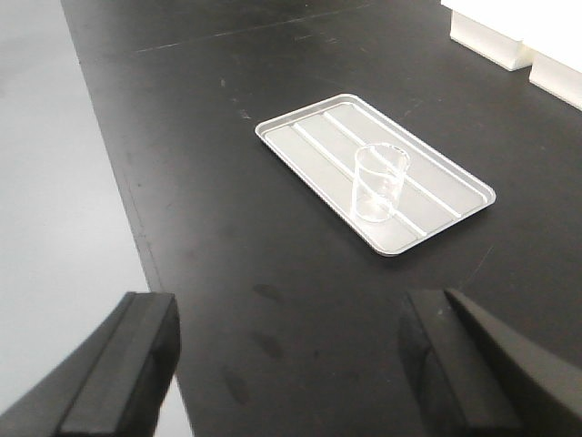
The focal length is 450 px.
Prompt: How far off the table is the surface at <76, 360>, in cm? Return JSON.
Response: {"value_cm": 22.1}

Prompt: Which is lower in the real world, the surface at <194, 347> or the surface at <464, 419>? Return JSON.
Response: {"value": "surface at <194, 347>"}

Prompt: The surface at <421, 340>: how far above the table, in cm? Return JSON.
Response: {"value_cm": 21.4}

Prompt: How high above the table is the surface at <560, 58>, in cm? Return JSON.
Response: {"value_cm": 5.4}

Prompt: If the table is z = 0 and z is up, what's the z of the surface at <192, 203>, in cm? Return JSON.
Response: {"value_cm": 0.0}

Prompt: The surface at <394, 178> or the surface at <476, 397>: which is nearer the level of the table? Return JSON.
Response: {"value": "surface at <394, 178>"}

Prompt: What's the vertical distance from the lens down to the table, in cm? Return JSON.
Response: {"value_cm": 30.4}

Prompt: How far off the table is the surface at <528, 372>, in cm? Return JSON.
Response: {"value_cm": 22.8}

